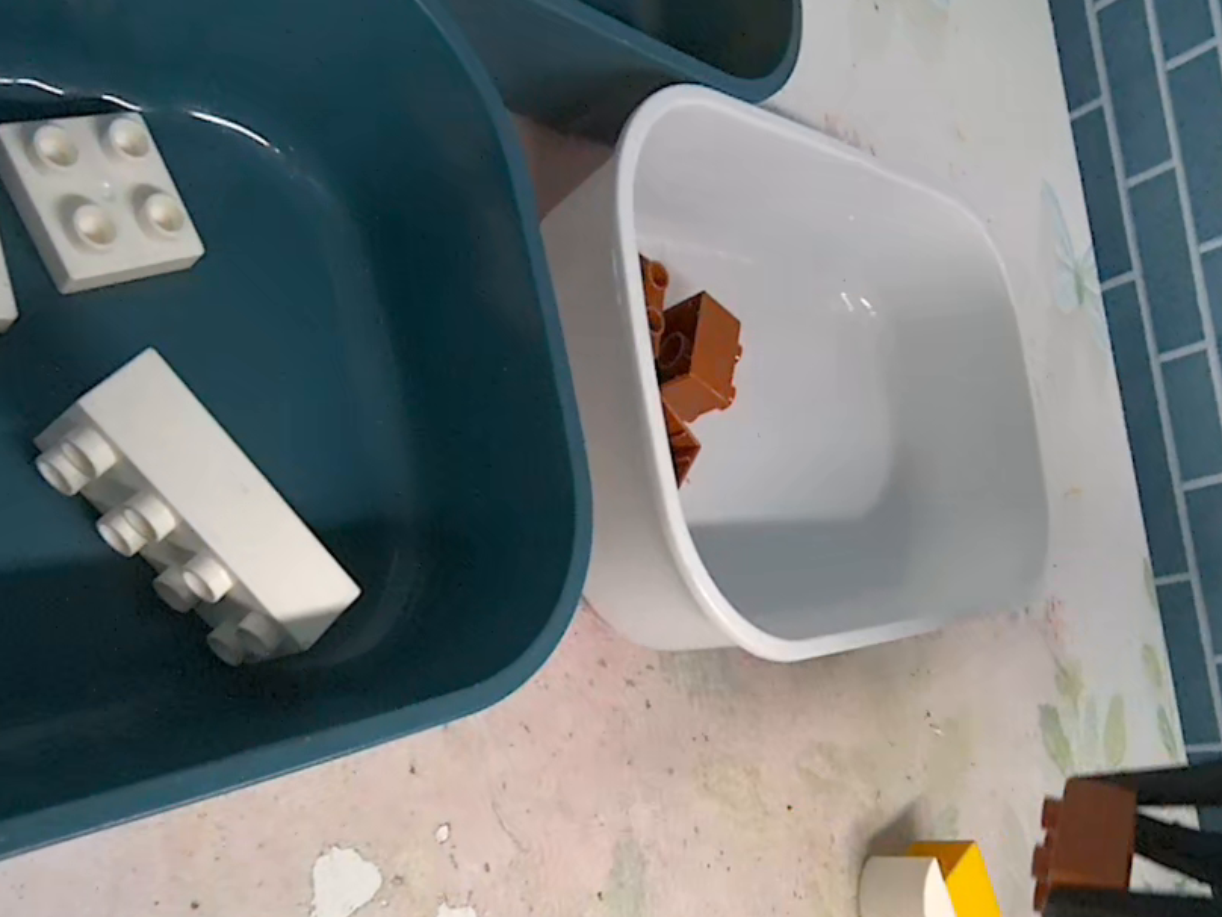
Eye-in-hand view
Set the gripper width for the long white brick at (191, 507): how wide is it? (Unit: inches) 1.3 inches
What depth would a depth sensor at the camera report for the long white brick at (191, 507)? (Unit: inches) 8.4 inches
